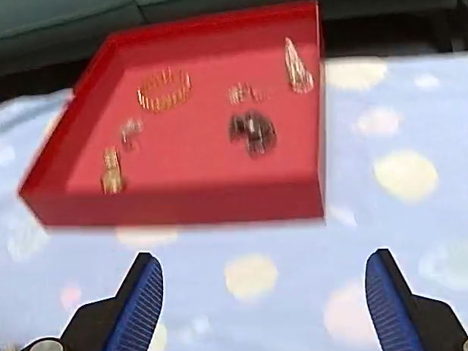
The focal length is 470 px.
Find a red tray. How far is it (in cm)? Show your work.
Location: (178, 163)
Edge pixels: (58, 120), (321, 110)
Apparent size = sqrt((321 - 58)^2 + (120 - 110)^2) = 263 px
True size ≈ 24.2 cm
Distance = focal length * true size / apparent size = 470 * 24.2 / 263 = 43.2 cm
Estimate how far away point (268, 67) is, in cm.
47.3
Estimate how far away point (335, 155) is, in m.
0.358
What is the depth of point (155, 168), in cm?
39.4
